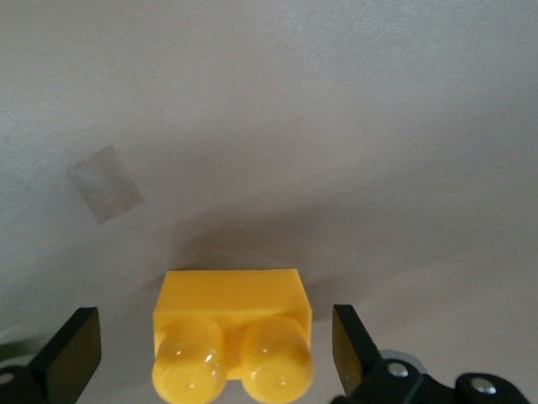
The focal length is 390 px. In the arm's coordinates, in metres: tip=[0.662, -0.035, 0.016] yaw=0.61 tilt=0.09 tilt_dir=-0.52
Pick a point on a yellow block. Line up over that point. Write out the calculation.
Yellow block: pixel (224, 323)
Where the gripper would land: (218, 313)
Error right in the image ≈ 0.002 m
Error up in the image ≈ 0.001 m
Image right, in the arm's axes = (cos(yaw), sin(yaw)) = (cos(0.61), sin(0.61)) = (0.820, 0.573)
Image up, in the arm's axes = (-sin(yaw), cos(yaw)) = (-0.573, 0.820)
Move = error right × image right + error up × image up = 0.002 × (0.820, 0.573) + 0.001 × (-0.573, 0.820) = (0.001, 0.002) m
New position = tip + move = (0.662, -0.035) + (0.001, 0.002) = (0.663, -0.033) m
Length of the move = √(0.001² + 0.002²) = 0.002 m
Lined up already (within 0.02 m)? 0.002 < 0.02, so yes
